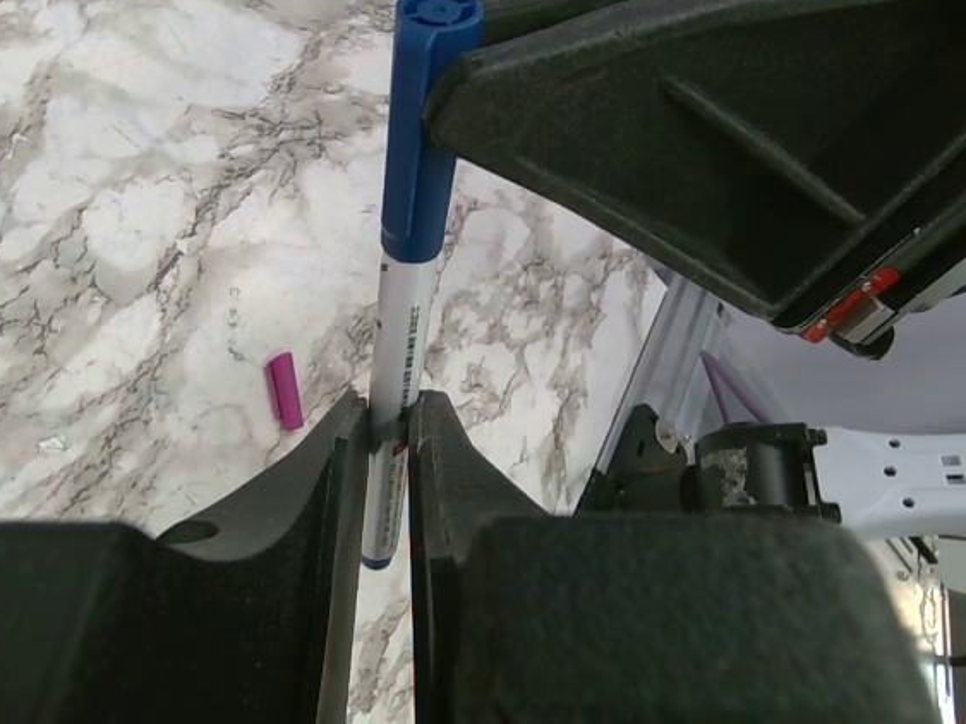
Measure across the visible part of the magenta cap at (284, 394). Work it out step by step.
Physical span ~ 4.0 cm
Endpoints: (278, 357), (291, 429)
Apparent span = sqrt((291 - 278)**2 + (429 - 357)**2) = 73 px
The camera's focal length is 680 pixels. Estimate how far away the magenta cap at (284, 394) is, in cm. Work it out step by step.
Distance = focal length * physical span / apparent span = 680 * 4.0 / 73 = 37.3 cm
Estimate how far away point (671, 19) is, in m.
0.093
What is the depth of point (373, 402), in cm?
13.8
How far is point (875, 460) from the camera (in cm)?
38.3
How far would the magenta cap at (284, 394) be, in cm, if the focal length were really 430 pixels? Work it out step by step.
Distance = focal length * physical span / apparent span = 430 * 4.0 / 73 = 23.6 cm
